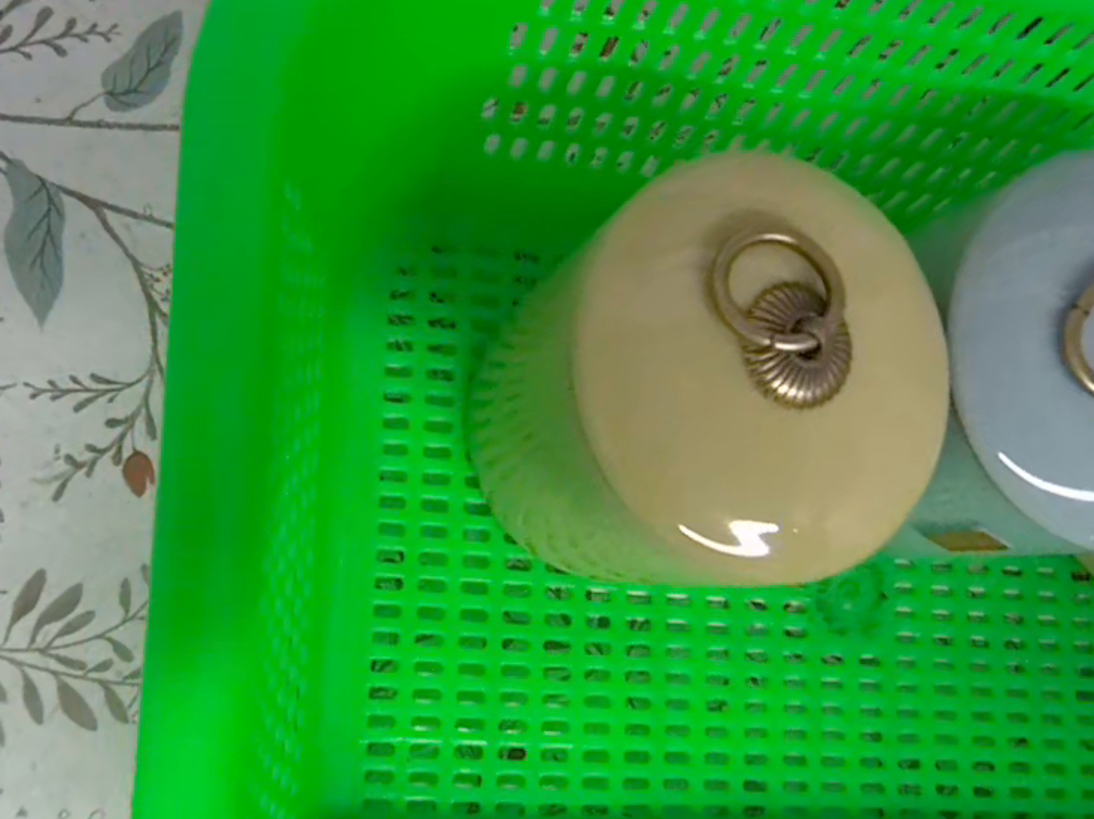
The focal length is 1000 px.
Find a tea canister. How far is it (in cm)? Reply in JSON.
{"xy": [708, 390], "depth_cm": 18.0}
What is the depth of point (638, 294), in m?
0.182
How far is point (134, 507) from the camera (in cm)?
25.4
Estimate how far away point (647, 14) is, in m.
0.217
